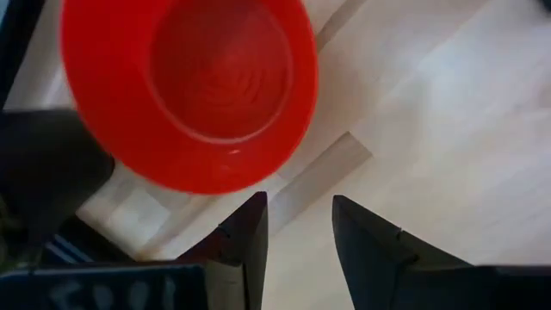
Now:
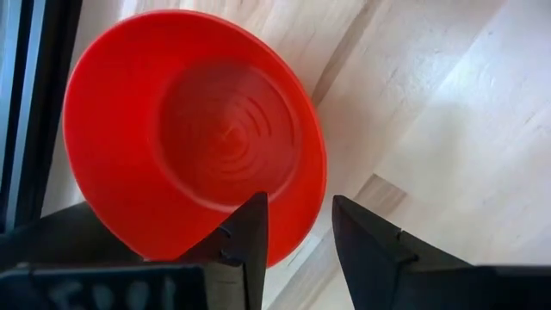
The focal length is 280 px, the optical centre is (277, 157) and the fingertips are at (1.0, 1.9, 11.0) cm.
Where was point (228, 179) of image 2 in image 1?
[212, 111]
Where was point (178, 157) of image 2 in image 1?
[169, 78]
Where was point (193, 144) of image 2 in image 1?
[187, 68]
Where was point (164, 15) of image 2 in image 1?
out of view
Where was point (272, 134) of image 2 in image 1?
[266, 75]
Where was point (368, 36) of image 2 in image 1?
[368, 6]
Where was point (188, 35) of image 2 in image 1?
out of view
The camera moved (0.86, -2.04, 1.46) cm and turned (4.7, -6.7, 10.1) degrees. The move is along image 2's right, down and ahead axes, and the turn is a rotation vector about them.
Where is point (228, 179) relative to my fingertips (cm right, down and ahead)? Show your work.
In image 1: (212, 111)
Lens distortion: small
Corrected for the turn = (212, 111) rotated by (-4.7, 6.7, -10.1) degrees = (241, 144)
Parallax in y = 144 − 179 = -35 px
Pixels from centre = 144 − 157 = -13 px
Depth = (focal length × move down − pixels from centre × move ahead) ÷ parallax = (280 × (-2.04) − (-13) × 1.46) ÷ (-35) = (-571.2 − (-18.98)) ÷ (-35) = -552.22 ÷ (-35) = 15.8 cm
Right of the camera = (x − centre x) × depth ÷ focal length = (228 − 277) × 15.8 ÷ 280 = -2.8 cm
Down from the camera = (y − centre y) × depth ÷ focal length = (179 − 157) × 15.8 ÷ 280 = 1.2 cm
Offset = (right, down, depth) − fingertips = (-2.8, 1.2, 15.8) − (1.0, 1.9, 11.0) = (-3.8, -0.7, 4.8) cm
Would the fingertips close on that exact spot? no
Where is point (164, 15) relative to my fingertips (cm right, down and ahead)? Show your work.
In image 1: out of view, so can't triangulate
Estimated depth ≈ 10.0 cm
Right of the camera = (x − centre x) × depth ÷ focal length = (164 − 277) × 10.0 ÷ 280 = -4.0 cm
Down from the camera = (y − centre y) × depth ÷ focal length = (15 − 157) × 10.0 ÷ 280 = -5.1 cm
Offset = (right, down, depth) − fingertips = (-4.0, -5.1, 10.0) − (1.0, 1.9, 11.0) = (-5.0, -7.0, -1.0) cm
Would the fingertips close on that exact spot? no
